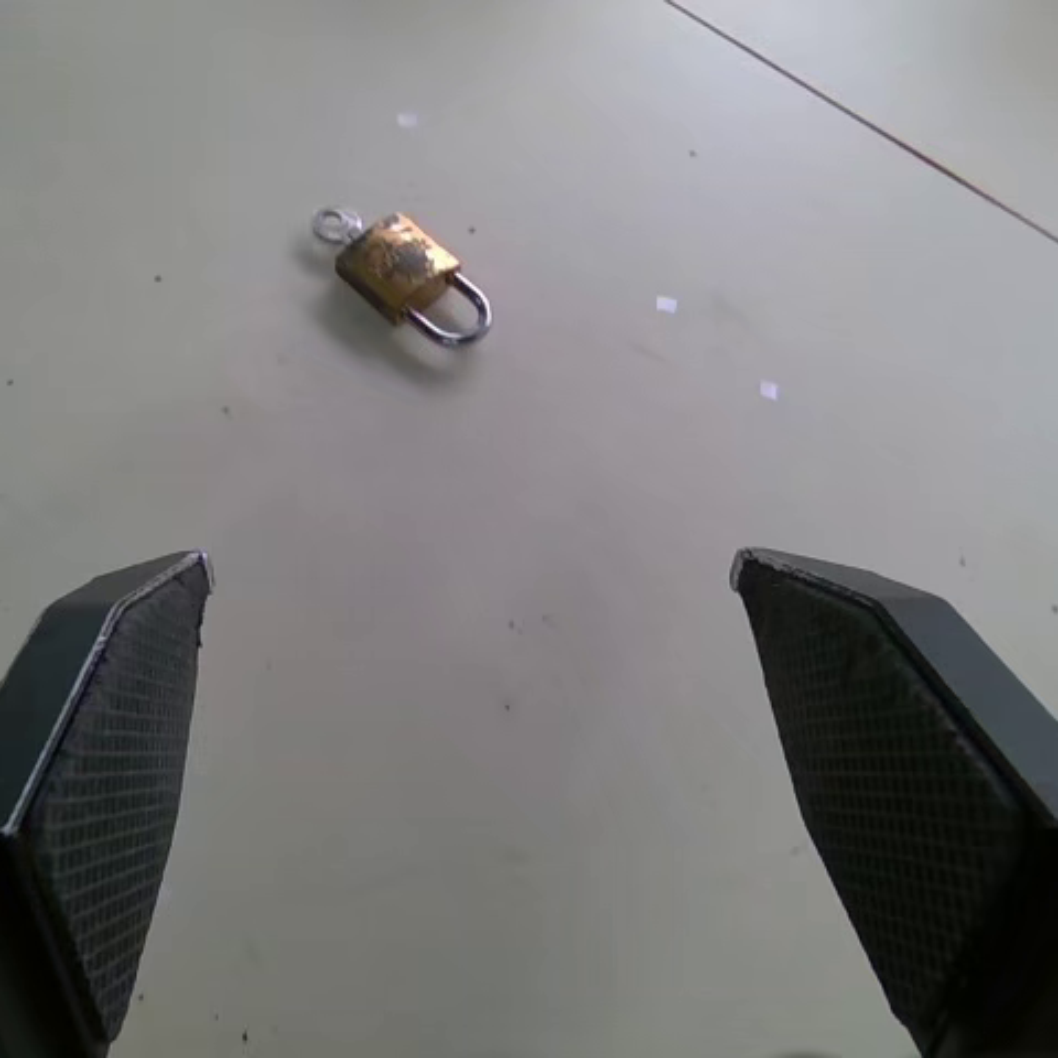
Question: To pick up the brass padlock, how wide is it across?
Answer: I'd say 2.1 centimeters.

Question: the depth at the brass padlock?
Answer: It's about 20.6 centimeters away.

